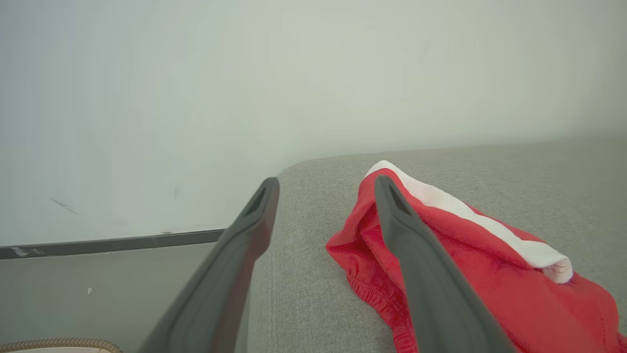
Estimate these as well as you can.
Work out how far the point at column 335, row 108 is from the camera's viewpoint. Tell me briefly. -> The distance between the lens and the point at column 335, row 108 is 44.7 cm.
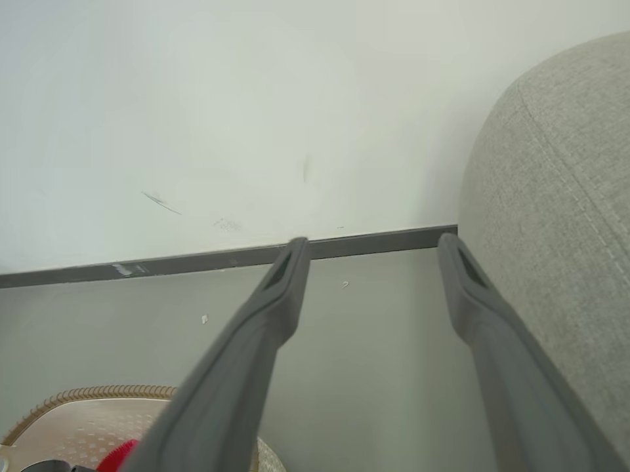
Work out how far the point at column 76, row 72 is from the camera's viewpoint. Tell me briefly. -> The distance between the lens and the point at column 76, row 72 is 37.3 cm.
